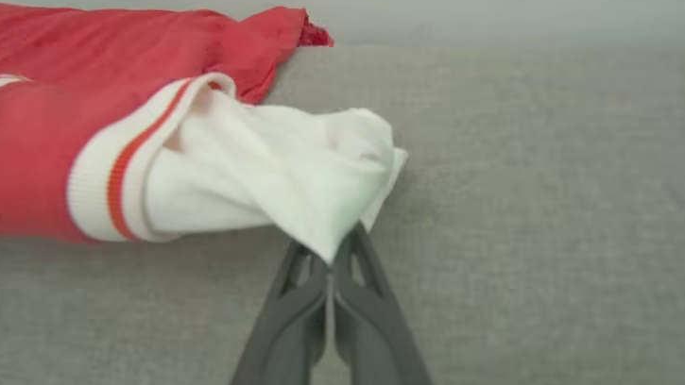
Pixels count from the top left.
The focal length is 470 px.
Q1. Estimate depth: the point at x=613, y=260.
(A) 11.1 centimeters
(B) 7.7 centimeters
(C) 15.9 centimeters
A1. (C) 15.9 centimeters

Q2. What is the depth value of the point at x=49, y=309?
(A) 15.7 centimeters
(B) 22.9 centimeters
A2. (A) 15.7 centimeters

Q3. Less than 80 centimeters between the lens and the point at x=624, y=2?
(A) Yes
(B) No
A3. (A) Yes

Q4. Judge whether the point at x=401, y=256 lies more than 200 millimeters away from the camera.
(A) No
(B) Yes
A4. (A) No

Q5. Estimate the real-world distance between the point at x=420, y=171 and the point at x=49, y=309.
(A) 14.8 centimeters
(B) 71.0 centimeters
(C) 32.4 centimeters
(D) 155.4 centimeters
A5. (A) 14.8 centimeters

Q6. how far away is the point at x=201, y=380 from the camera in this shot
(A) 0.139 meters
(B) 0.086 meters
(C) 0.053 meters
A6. (A) 0.139 meters

